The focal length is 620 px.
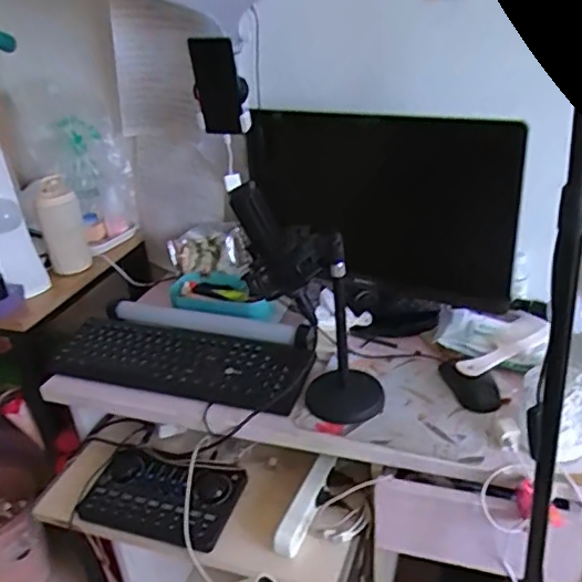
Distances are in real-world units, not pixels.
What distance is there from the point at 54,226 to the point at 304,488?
68.4 centimetres

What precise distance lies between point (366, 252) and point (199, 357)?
1.154 ft

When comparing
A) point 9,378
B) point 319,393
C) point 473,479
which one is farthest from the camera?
point 9,378

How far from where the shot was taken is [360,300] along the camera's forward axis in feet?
3.73

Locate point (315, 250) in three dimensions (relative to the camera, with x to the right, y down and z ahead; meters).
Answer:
(0.031, -0.050, 0.775)

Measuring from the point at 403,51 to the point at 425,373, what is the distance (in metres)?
0.54

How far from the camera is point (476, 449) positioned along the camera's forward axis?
806mm

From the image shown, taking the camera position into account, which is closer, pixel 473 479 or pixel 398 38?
pixel 473 479

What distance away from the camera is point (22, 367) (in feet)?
5.12

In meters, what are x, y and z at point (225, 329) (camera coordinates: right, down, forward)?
(-0.116, 0.067, 1.095)

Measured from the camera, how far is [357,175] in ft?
3.52

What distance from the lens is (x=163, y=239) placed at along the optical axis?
135.4cm

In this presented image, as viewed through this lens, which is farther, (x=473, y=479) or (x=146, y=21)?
(x=146, y=21)

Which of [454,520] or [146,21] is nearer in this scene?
[454,520]

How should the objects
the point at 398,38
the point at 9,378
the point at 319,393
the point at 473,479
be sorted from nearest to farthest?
the point at 473,479 → the point at 319,393 → the point at 398,38 → the point at 9,378

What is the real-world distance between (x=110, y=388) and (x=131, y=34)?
63.0 cm

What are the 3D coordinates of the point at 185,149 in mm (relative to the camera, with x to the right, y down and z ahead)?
(-202, -269, 1190)

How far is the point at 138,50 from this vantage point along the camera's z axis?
1160mm

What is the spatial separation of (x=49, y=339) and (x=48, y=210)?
0.45 m

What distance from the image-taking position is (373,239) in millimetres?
1106

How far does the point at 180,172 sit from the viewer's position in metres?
1.23

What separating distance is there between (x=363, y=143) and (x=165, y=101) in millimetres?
388

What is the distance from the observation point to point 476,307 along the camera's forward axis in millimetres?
1070
